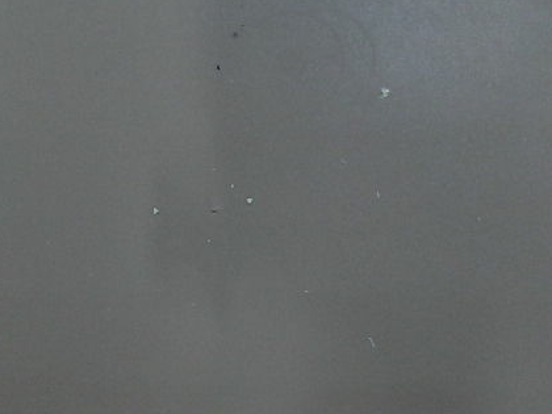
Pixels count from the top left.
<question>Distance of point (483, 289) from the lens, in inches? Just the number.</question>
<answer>11.5</answer>
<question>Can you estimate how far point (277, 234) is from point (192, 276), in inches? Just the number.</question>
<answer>2.0</answer>
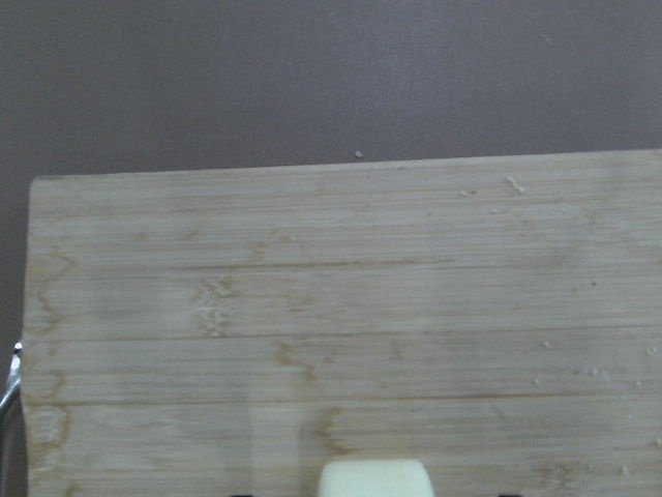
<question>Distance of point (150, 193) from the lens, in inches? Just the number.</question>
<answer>7.2</answer>
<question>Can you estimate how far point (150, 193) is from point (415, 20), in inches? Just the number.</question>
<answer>5.2</answer>
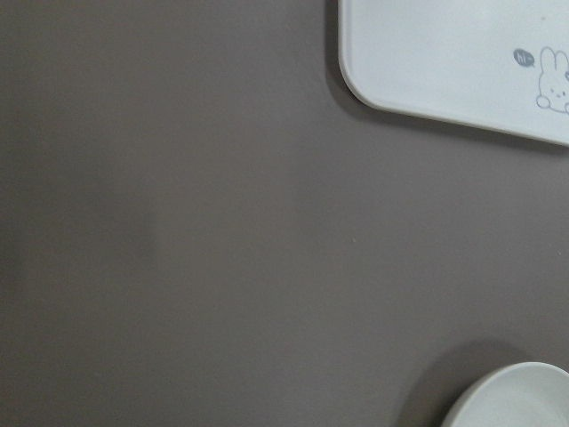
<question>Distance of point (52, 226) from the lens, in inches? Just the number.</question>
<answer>9.1</answer>
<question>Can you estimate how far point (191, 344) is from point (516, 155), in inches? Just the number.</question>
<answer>12.5</answer>
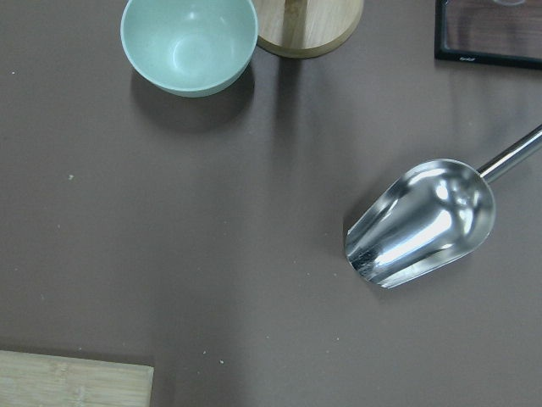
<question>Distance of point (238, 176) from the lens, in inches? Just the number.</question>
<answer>16.6</answer>
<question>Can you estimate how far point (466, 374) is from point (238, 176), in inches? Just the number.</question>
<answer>12.2</answer>
